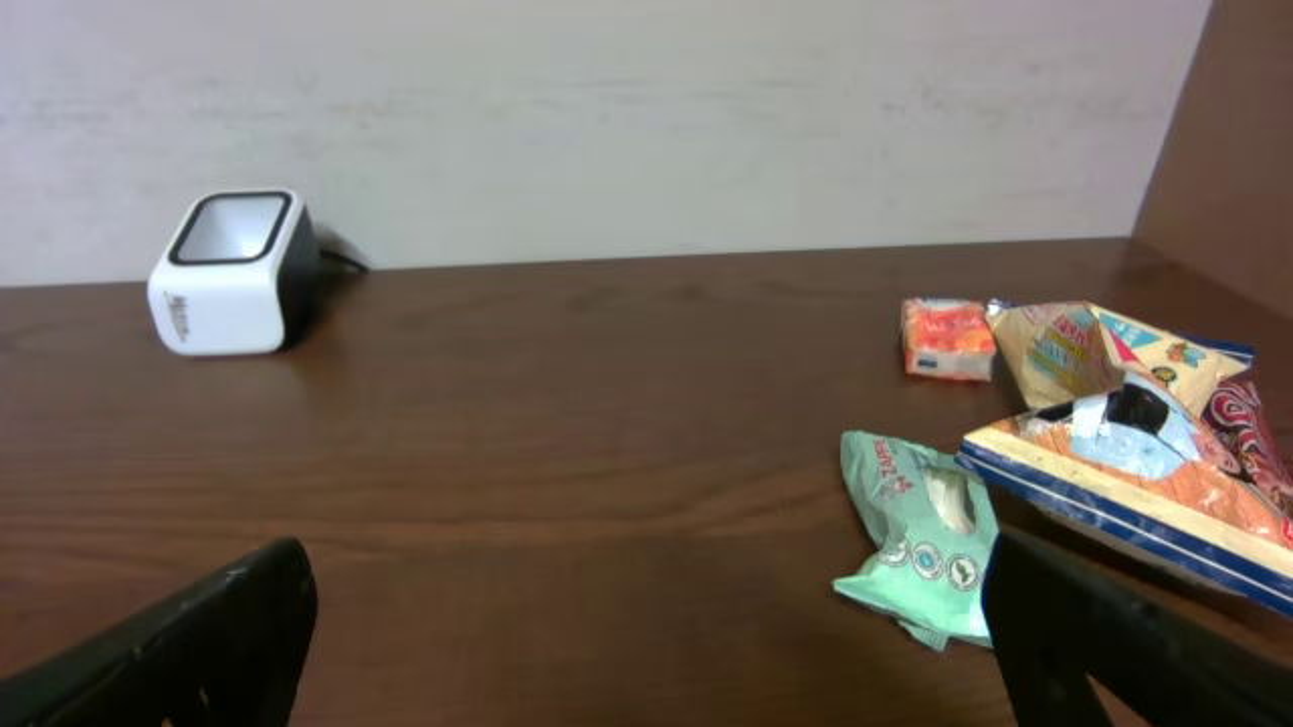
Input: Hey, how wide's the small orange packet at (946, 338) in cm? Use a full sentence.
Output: The width across the small orange packet at (946, 338) works out to 5.5 centimeters.
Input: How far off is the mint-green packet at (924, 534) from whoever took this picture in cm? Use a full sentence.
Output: The depth of the mint-green packet at (924, 534) is 27.1 centimeters.
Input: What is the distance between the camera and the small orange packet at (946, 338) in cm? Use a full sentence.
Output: In this image, the depth of the small orange packet at (946, 338) is roughly 43.8 centimeters.
